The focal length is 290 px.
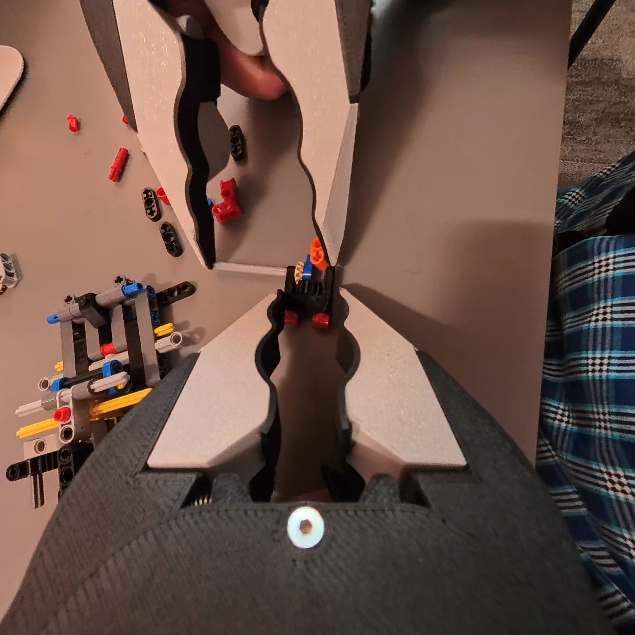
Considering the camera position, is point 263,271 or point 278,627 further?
point 263,271

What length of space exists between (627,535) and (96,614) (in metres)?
0.152

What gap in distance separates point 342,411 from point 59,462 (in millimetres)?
122

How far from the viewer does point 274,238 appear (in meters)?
0.168

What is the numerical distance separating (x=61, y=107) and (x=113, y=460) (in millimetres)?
281

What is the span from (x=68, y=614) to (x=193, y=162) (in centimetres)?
14.3

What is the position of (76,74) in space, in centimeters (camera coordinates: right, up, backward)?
(-18.3, 18.3, -22.0)

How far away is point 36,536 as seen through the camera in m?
0.140

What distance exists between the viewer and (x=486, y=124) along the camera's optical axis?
17.0 centimetres

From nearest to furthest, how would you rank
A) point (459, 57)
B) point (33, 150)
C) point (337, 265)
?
point (337, 265)
point (459, 57)
point (33, 150)

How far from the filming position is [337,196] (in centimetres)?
12.7

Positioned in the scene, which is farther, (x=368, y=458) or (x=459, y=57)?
(x=459, y=57)

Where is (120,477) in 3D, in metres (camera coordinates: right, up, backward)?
(-0.040, -0.033, -0.058)

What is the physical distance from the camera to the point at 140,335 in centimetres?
14.9

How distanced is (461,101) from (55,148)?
0.886ft

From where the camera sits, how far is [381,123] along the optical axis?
0.586ft

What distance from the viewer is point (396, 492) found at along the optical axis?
0.057 metres

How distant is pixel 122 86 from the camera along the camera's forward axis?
117mm

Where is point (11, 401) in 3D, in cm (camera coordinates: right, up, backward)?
(-17.5, -4.8, -16.0)

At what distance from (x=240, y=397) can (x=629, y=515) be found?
5.25 inches

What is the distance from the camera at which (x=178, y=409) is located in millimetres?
73

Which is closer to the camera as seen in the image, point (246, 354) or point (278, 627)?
point (278, 627)

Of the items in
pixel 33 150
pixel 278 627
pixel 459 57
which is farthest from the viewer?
pixel 33 150
